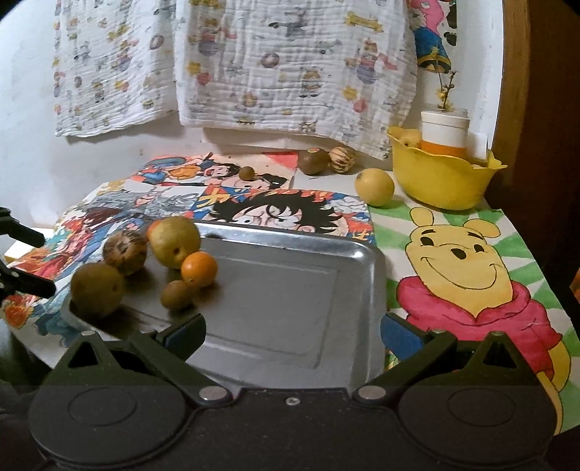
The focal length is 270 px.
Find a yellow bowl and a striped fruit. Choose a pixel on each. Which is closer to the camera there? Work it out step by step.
Yellow bowl: pixel (446, 182), depth ≈ 34.1 cm
Striped fruit: pixel (343, 159), depth ≈ 48.8 cm
Depths: 34.1 < 48.8
Closer: yellow bowl
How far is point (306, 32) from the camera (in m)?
0.380
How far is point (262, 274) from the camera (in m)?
0.268
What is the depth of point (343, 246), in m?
0.292
